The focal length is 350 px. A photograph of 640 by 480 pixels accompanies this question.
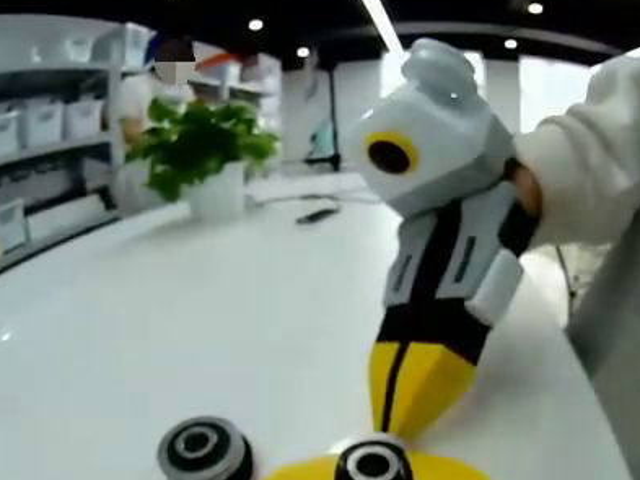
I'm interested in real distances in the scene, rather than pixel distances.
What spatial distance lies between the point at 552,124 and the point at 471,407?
205 millimetres

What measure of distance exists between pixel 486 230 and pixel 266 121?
14.710ft

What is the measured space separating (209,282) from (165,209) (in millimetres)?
1011

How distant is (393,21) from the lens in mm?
3863

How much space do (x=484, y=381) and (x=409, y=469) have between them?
4.18 inches

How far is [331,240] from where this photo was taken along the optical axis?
50.4cm

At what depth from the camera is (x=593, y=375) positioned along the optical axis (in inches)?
7.29

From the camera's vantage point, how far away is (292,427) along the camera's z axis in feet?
0.509

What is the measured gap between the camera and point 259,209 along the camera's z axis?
34.39 inches

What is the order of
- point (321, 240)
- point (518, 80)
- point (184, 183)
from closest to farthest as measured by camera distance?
point (321, 240) < point (184, 183) < point (518, 80)

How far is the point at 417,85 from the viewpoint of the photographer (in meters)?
0.153

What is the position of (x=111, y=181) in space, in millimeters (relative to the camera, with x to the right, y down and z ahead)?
(-1744, -552, 2500)

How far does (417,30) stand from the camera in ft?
13.307

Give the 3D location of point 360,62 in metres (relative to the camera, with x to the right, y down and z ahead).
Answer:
(0.536, -2.805, 4.905)

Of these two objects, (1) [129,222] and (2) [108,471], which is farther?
(1) [129,222]

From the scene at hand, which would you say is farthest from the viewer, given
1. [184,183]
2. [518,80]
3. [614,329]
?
[518,80]

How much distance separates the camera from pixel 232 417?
0.545ft

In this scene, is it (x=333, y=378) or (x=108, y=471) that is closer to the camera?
(x=108, y=471)

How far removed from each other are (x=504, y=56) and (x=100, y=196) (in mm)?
5267

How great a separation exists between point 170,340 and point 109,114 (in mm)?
2409

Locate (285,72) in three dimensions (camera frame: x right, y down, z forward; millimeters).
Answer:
(-599, -2646, 4991)

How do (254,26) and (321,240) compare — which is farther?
(254,26)

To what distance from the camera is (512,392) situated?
15.7cm
